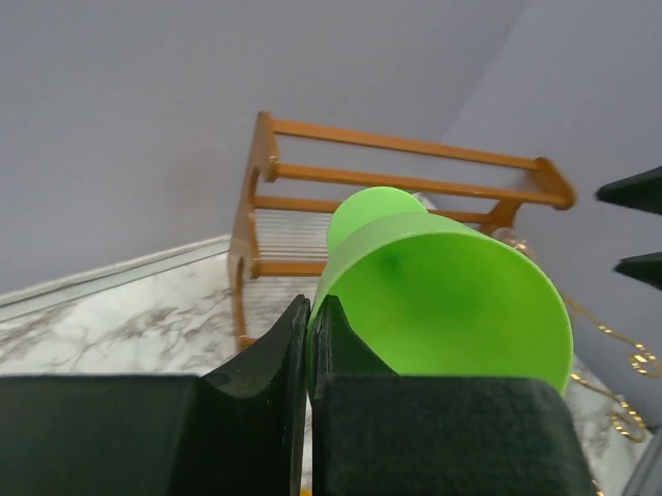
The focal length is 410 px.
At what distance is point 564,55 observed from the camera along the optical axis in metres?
0.748

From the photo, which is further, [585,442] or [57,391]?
[585,442]

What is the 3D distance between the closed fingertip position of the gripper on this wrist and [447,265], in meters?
0.068

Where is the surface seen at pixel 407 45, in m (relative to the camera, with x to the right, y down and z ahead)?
(0.120, -0.344, 0.667)

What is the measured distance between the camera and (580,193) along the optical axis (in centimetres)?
80.2

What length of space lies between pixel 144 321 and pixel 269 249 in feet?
0.785

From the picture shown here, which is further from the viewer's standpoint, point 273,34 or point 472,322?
point 273,34

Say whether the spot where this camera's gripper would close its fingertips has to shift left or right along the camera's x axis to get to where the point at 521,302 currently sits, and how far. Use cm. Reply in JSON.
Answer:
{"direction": "right", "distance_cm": 7.6}

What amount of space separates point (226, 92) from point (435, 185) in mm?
303

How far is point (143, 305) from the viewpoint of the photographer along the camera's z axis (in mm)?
614

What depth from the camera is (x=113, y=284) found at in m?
0.621

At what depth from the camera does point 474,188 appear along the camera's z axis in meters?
0.568

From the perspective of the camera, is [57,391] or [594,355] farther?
[594,355]

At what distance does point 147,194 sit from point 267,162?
0.237 metres

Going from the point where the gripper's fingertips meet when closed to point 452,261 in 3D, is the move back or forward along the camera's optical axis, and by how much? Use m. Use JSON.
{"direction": "forward", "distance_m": 0.030}

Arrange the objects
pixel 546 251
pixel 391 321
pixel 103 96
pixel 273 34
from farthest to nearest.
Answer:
pixel 546 251, pixel 273 34, pixel 103 96, pixel 391 321

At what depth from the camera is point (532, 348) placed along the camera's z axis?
147 millimetres

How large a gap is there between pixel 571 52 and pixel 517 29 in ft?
0.385

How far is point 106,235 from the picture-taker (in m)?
0.591

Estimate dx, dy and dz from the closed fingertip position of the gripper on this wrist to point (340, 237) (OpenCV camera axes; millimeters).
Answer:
(11, -29, 118)

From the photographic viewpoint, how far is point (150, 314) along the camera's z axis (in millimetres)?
609

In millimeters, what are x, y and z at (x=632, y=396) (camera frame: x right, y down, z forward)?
(616, 296, 829)

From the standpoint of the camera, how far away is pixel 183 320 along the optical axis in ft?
2.035

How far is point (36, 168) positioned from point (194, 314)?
0.941ft

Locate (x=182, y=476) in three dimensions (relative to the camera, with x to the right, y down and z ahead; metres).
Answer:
(-0.012, 0.017, 0.031)

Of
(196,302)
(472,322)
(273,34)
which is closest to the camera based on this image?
(472,322)

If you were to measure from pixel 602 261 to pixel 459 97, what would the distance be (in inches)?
17.88
